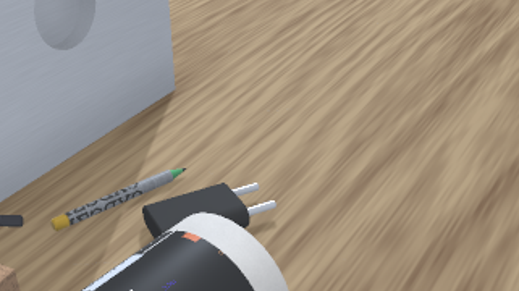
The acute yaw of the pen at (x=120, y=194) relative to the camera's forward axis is 49°.
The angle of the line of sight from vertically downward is 59°.
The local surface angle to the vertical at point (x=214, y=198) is 90°.
